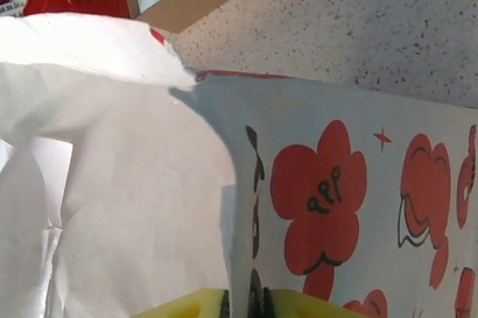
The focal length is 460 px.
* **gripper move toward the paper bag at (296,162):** right by 1.2 cm; up by 1.9 cm; forward by 2.7 cm
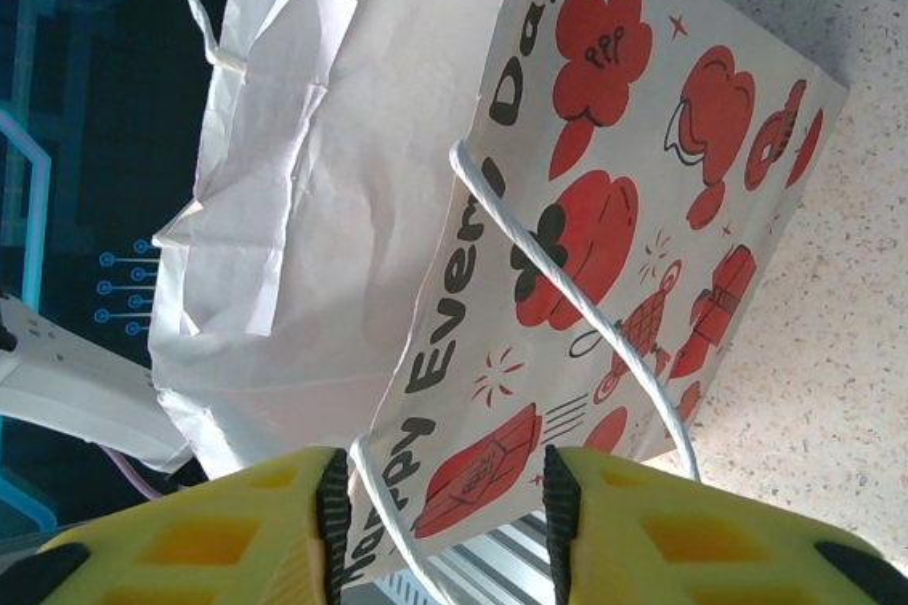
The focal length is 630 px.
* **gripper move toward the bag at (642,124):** right by 6.1 cm; up by 2.0 cm; forward by 12.0 cm
